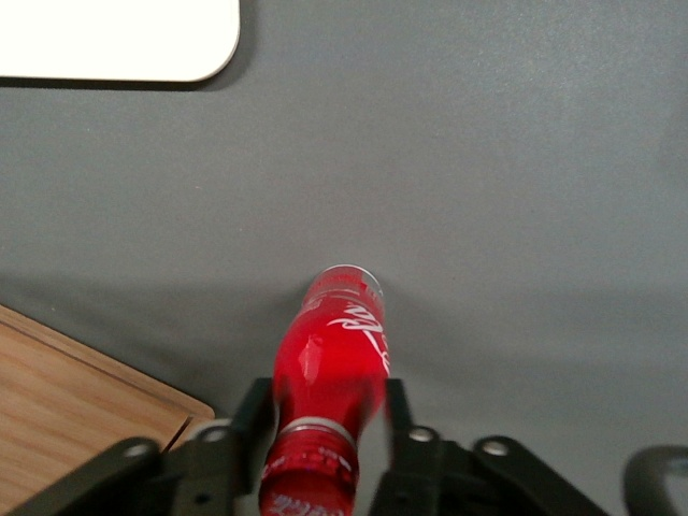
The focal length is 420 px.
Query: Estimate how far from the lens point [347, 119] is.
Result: Its depth is about 271 millimetres.
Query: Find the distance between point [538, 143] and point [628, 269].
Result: About 111 millimetres, straight-line.
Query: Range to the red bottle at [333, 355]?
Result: It's 160 millimetres away.
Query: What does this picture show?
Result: A black gripper is positioned around a red bottle with white lettering above a grey surface, with a wooden object at the lower left and a white rounded-corner object at the upper left.
